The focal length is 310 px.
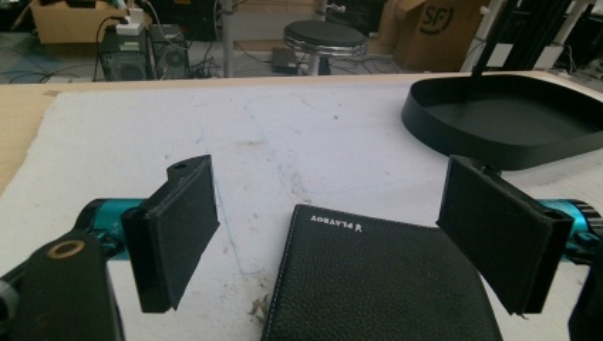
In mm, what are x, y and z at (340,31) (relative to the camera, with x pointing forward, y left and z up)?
(1173, -148, 529)

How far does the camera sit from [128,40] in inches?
53.12

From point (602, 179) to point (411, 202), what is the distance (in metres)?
0.224

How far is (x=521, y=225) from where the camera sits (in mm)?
74

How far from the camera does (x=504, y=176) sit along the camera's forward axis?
29.2 centimetres

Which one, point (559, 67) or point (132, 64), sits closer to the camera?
point (132, 64)

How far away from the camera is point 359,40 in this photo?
111.1 centimetres

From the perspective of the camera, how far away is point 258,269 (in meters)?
0.181

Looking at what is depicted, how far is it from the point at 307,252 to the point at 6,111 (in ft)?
1.049

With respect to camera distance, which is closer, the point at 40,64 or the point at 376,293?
the point at 376,293

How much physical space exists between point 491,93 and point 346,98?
23.3 cm

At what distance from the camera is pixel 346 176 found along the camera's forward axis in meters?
0.263

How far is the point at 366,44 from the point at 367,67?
141.4cm

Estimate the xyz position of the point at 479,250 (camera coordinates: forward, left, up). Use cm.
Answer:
(8.9, -5.2, -2.3)

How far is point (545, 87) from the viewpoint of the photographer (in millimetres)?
454

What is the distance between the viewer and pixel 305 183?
9.78 inches

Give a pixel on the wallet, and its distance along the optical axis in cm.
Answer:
(377, 283), 17.4 cm

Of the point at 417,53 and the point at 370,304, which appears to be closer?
the point at 370,304
